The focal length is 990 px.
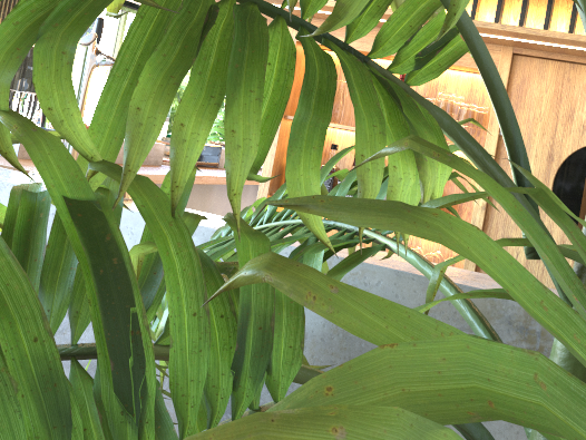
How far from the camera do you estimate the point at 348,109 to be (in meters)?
4.82

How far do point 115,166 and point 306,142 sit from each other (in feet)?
0.63

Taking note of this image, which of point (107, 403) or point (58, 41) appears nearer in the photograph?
point (107, 403)

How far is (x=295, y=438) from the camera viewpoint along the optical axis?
0.33 meters

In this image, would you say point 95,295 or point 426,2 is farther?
point 426,2

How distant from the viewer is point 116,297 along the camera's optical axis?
2.83 ft

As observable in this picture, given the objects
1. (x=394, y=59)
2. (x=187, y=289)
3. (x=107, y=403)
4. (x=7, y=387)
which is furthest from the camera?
(x=394, y=59)

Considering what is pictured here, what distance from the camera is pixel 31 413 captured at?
79cm

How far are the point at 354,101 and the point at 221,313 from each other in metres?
0.25

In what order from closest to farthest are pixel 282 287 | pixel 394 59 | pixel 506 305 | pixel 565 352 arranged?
pixel 282 287 < pixel 394 59 < pixel 565 352 < pixel 506 305

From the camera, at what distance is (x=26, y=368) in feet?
2.63

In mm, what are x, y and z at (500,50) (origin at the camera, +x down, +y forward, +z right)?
(-763, 4387, 942)

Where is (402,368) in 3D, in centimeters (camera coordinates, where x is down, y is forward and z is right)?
(5, 37, 4)

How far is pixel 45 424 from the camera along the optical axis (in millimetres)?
797

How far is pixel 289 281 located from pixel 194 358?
1.45ft

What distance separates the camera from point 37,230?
4.24ft

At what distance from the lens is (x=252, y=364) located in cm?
93

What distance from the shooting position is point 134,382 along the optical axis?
85 cm

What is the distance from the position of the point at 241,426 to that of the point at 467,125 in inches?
168

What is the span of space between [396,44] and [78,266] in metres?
0.48

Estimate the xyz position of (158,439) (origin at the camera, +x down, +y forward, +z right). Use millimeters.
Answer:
(235, 1141, -143)

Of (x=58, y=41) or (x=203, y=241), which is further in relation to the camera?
(x=203, y=241)

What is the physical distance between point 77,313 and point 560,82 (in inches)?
136
